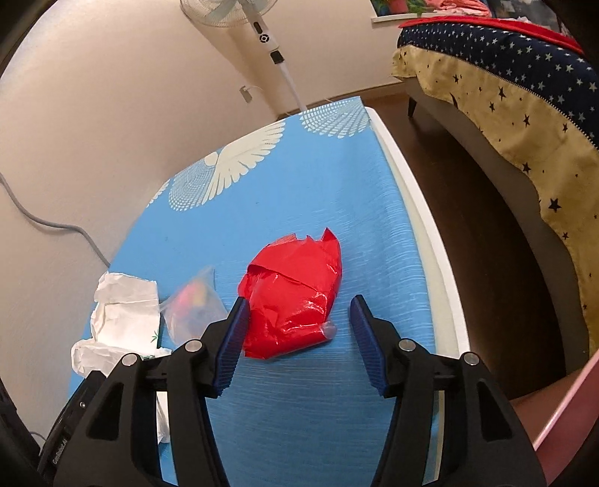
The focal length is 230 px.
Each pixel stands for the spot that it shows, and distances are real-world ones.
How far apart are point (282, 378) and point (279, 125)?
354 mm

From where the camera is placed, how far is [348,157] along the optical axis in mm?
205

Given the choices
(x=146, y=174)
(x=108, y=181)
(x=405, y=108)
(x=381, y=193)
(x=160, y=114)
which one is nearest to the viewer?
(x=381, y=193)

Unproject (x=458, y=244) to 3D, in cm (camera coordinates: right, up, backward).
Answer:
(39.4, 0.3, -47.4)

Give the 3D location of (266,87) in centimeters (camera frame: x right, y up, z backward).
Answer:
(-18.8, 90.8, -108.6)

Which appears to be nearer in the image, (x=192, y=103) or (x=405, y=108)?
(x=192, y=103)

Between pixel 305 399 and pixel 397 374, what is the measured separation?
0.202ft

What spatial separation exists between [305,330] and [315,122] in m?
0.288

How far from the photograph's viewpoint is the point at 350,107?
0.277 metres

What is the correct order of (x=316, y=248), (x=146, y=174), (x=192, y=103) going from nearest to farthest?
(x=316, y=248) < (x=146, y=174) < (x=192, y=103)

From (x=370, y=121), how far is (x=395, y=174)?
10.7 cm

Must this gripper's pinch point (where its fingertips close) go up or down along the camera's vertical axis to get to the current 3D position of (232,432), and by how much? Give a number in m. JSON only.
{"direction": "down", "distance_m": 0.075}

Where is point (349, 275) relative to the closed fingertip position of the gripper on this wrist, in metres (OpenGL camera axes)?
(0.029, 0.019, -0.004)

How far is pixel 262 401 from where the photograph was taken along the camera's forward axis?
10.9 centimetres

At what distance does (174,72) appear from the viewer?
0.490 meters

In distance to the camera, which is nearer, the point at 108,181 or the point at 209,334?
the point at 209,334

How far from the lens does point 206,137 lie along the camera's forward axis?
64.1 centimetres

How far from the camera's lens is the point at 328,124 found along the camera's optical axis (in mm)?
273

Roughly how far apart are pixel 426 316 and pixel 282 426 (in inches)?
3.68

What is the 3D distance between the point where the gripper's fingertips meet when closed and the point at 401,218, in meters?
0.082

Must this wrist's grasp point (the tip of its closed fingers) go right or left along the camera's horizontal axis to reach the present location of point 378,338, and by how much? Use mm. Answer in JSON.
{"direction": "right", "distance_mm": 29}

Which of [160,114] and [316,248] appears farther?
[160,114]

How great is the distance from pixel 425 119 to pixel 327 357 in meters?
1.099

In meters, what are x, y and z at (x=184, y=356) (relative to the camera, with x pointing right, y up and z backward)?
(-0.040, -0.038, -0.066)

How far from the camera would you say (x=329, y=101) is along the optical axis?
1110mm

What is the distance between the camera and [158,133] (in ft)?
1.480

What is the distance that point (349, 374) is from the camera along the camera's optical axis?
10.2cm
